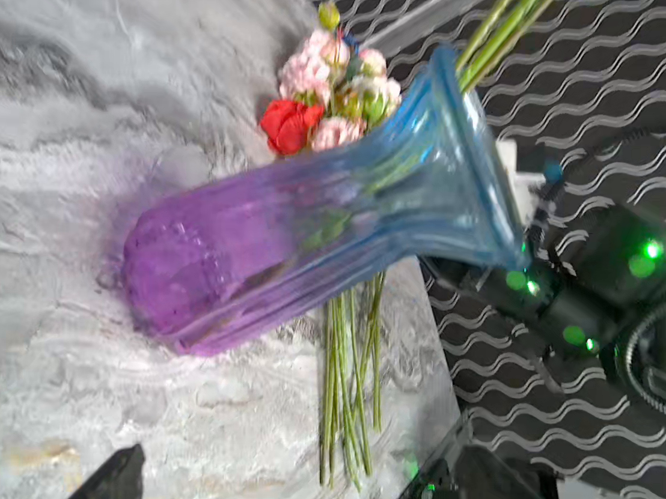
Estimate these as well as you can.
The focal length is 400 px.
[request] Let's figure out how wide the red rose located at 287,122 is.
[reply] 5.2 cm
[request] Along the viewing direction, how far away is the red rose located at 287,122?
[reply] 43.3 cm
